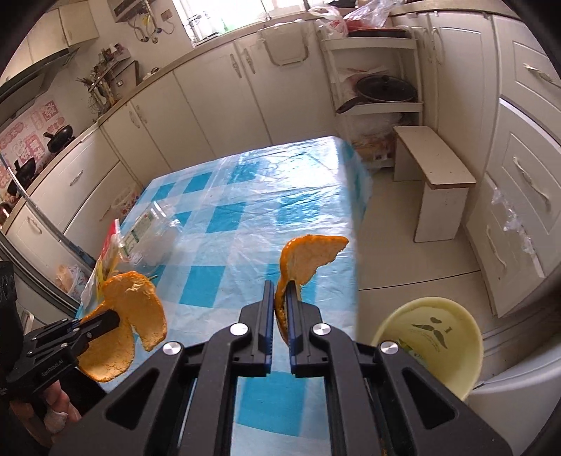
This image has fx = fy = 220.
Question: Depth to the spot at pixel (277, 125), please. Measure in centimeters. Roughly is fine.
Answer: Roughly 102 centimeters from the viewpoint.

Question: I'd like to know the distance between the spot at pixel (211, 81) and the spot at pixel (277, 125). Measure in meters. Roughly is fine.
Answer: approx 0.43 meters

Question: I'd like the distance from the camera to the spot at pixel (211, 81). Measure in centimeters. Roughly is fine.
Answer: It's roughly 84 centimeters from the lens.

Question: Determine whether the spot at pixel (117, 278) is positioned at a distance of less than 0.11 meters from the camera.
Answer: No.

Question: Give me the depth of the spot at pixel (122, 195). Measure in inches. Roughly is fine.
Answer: Roughly 45 inches.

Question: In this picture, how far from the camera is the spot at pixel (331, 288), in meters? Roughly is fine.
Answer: The spot at pixel (331, 288) sits about 0.19 meters away.

